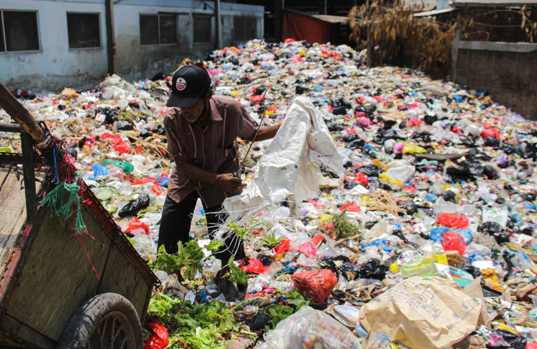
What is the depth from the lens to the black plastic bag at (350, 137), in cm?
677.3
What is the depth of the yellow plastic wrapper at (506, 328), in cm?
281.8
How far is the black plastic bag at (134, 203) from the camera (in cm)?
423.0
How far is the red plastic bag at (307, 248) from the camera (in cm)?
361.7
